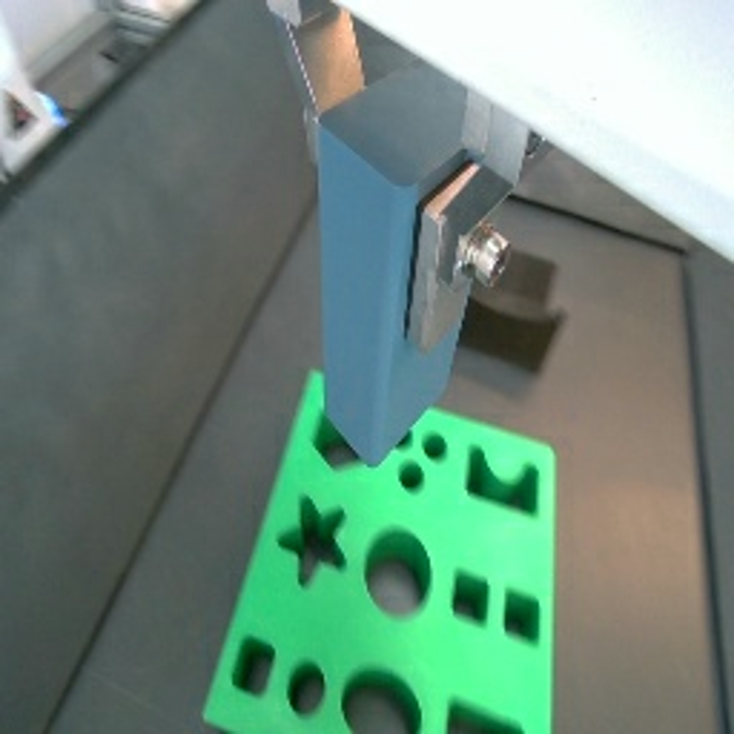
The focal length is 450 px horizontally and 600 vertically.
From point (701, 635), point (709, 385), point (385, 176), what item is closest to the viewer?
point (385, 176)

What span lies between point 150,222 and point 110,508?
20.9cm

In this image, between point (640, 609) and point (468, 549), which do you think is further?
point (640, 609)

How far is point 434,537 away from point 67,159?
1.325 ft

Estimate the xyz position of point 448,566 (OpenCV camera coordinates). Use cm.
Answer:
(7.1, 11.6, 35.2)

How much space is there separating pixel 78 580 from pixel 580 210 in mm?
665

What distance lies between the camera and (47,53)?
2.608 feet

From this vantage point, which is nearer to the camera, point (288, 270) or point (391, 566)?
point (391, 566)

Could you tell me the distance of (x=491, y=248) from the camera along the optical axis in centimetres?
11.5

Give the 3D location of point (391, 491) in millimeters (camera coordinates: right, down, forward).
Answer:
(28, 77, 379)

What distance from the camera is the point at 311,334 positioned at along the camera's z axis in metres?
0.521

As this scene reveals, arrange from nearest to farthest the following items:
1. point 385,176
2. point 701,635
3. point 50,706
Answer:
point 385,176 < point 50,706 < point 701,635

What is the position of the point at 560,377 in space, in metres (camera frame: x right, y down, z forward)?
(0.227, 0.006, 0.503)

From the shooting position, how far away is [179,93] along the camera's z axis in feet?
1.592

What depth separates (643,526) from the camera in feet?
1.389

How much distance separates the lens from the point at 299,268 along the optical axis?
56.9 centimetres

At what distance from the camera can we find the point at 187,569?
394 mm

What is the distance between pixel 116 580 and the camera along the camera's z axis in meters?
0.381

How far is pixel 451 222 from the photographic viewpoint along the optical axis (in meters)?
0.113

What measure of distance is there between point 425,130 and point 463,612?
1.084 ft

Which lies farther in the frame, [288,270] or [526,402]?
[288,270]

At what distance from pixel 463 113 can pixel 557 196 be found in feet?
1.869

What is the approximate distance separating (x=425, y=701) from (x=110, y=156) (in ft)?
1.463
